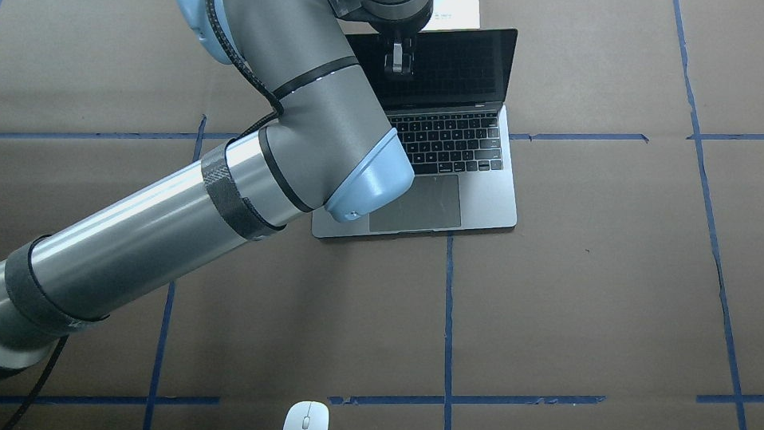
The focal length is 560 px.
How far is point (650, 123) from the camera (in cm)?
91.0
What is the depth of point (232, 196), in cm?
40.7
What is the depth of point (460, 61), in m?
0.930
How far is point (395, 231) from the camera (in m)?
0.832
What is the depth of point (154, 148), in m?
0.889
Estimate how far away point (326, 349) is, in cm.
78.3
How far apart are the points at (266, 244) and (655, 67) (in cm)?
69.4
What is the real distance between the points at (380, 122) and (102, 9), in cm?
84.0
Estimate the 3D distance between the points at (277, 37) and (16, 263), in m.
0.262
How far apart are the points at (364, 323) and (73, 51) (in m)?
0.689
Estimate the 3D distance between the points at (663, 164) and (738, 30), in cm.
30.5
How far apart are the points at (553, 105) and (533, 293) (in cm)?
31.9
